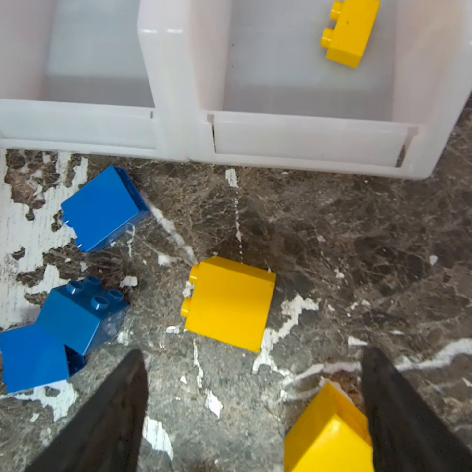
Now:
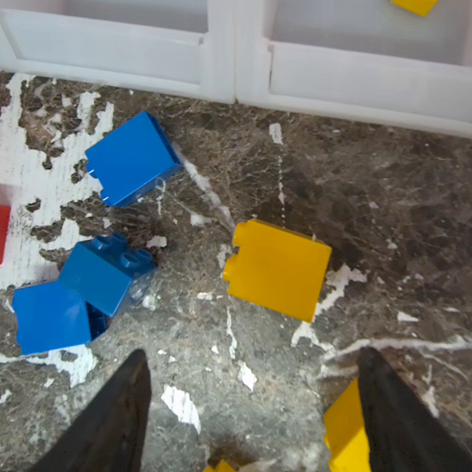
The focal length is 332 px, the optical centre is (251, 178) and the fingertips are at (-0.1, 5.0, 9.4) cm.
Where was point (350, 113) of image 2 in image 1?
[287, 164]
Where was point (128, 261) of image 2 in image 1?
[98, 304]
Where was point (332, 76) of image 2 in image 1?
[265, 135]
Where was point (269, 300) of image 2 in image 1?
[222, 334]
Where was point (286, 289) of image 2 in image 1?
[237, 323]
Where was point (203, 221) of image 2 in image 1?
[169, 260]
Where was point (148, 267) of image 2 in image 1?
[120, 306]
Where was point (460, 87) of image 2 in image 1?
[378, 138]
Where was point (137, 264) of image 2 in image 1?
[107, 306]
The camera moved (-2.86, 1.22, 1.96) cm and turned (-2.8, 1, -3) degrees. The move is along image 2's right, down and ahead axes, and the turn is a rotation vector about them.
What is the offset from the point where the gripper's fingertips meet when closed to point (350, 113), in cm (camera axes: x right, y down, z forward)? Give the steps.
Match in image 1: (287, 164)
Lens distortion: small
Corrected for the turn = (287, 164) rotated by (2.8, -1, 3) degrees = (282, 150)
Shift in x = 282 - 350 = -68 px
Pixels from centre = 282 - 251 = 31 px
Depth = (focal length * move right - pixels from centre * move ahead) / shift = (332 * (-2.86) - 31 * 1.96) / (-68) = (-949.52 - 60.76) / (-68) = -1010.28 / (-68) = 14.9 cm
Right of the camera: about 4.4 cm
Down from the camera: about -2.7 cm
From the fingertips = (right, down, depth) - fingertips = (4.4, -2.7, 14.9) - (-0.1, 5.0, 9.4) = (4.5, -7.7, 5.5) cm
Between the fingers? no
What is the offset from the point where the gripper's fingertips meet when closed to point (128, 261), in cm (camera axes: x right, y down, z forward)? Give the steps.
Match in image 1: (98, 304)
Lens distortion: small
Corrected for the turn = (98, 304) rotated by (2.8, -1, 3) degrees = (88, 279)
Shift in x = 88 - 128 = -40 px
Pixels from centre = 88 - 251 = -163 px
Depth = (focal length * move right - pixels from centre * move ahead) / shift = (332 * (-2.86) - (-163) * 1.96) / (-40) = (-949.52 - (-319.48)) / (-40) = -630.04 / (-40) = 15.8 cm
Right of the camera: about -5.9 cm
Down from the camera: about 3.7 cm
From the fingertips = (right, down, depth) - fingertips = (-5.9, 3.7, 15.8) - (-0.1, 5.0, 9.4) = (-5.8, -1.3, 6.4) cm
Between the fingers? no
